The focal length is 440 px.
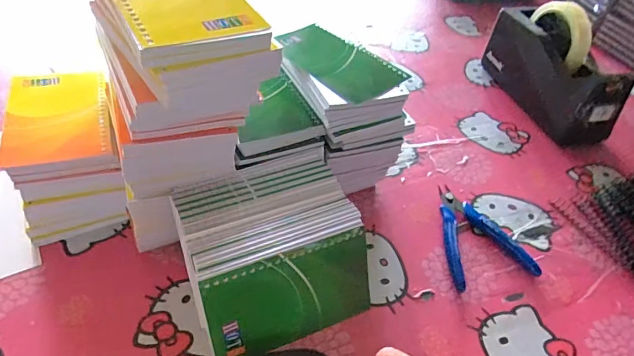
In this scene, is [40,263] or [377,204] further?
[377,204]

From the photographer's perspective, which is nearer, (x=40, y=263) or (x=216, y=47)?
(x=216, y=47)

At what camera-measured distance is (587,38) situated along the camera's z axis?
1.728 feet

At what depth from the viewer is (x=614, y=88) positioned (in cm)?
50.4

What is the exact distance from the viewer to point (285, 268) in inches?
12.44

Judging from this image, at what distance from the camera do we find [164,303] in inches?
13.87

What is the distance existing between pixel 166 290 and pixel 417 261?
22.3cm

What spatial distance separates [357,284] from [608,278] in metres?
0.248

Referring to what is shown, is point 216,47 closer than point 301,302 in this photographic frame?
Yes

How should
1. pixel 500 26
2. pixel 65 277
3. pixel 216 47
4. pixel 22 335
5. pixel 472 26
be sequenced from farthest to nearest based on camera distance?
pixel 472 26 > pixel 500 26 > pixel 65 277 > pixel 22 335 > pixel 216 47

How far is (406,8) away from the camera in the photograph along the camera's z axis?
0.795 metres

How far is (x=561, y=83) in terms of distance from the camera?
53.7 centimetres

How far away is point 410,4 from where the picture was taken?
2.675ft

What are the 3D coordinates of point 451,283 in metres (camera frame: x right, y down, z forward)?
(0.120, 0.094, 0.391)

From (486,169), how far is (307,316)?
287 millimetres

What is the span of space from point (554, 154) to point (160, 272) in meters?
0.467

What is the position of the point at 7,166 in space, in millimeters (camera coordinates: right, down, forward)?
(-242, -9, 342)

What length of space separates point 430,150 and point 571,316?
225 millimetres

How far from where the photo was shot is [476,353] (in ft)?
1.144

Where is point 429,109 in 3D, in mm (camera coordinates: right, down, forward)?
(150, -91, 583)

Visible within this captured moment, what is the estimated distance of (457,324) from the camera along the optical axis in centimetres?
36.5

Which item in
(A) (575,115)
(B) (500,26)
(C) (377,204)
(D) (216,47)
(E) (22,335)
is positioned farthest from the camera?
(B) (500,26)

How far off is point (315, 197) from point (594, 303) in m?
0.269
